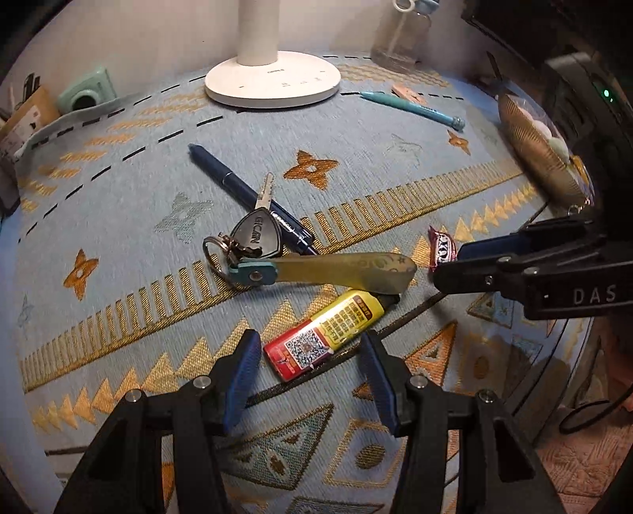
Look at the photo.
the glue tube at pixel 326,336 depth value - 12.2 cm
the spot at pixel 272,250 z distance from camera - 13.0 cm
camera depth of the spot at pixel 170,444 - 9.8 cm
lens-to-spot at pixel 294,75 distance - 20.1 cm
